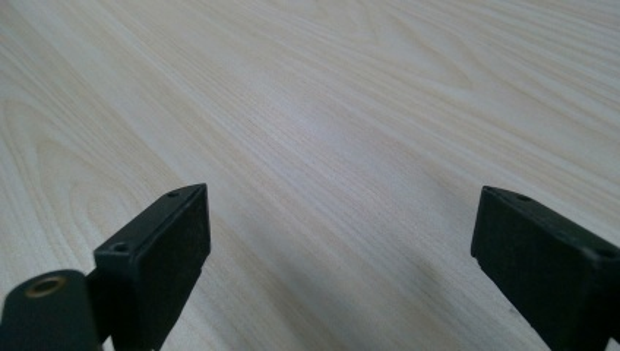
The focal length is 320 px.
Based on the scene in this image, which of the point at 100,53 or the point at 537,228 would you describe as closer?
the point at 537,228

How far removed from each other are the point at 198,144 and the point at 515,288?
0.453ft

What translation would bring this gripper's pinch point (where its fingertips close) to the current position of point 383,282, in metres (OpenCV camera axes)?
(0.019, 0.034, 0.008)

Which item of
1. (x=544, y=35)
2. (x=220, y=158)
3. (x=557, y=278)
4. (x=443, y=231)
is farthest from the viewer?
(x=544, y=35)

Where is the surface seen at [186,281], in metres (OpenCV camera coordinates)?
(-0.031, 0.027, 0.080)

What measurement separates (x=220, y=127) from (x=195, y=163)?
0.072 feet

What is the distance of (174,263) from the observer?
0.240 feet

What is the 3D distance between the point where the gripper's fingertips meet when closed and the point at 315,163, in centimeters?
3.6

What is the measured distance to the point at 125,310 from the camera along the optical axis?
60mm

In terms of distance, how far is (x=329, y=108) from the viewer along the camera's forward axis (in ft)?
0.525

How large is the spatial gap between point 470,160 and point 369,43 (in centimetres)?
8.7

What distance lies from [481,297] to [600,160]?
0.084m

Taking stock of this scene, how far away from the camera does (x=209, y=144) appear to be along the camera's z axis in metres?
0.155

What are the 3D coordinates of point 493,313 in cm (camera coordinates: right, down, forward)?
(6.5, 4.9, 11.2)

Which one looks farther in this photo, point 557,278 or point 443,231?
point 443,231

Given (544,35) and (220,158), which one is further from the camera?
(544,35)

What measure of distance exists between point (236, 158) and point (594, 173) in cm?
15.6

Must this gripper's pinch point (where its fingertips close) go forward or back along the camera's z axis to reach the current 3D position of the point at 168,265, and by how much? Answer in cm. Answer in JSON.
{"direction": "back", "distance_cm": 4.2}

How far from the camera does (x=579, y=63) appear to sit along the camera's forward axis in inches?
6.37

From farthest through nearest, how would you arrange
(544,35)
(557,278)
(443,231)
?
(544,35) → (443,231) → (557,278)

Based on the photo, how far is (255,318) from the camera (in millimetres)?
118

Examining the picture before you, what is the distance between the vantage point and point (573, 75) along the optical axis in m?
0.158

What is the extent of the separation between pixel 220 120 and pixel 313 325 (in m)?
0.105

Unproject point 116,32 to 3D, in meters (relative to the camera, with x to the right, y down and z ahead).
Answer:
(-0.122, -0.090, 0.200)

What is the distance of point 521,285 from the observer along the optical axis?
0.245ft

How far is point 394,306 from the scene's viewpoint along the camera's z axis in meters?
0.116

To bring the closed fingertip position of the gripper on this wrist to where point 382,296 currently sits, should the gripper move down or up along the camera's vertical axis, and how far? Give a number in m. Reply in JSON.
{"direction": "down", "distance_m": 0.038}
